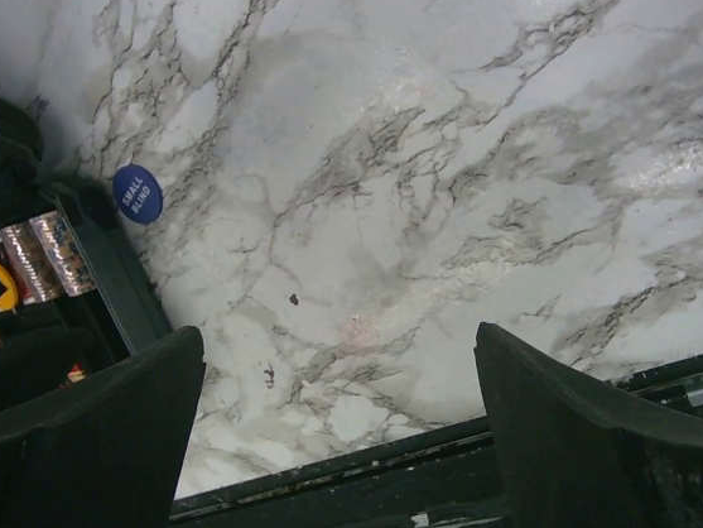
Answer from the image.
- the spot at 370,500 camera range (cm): 43
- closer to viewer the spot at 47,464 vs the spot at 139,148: spot at 47,464
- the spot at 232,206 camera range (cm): 37
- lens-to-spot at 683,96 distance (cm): 25
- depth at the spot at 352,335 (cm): 37
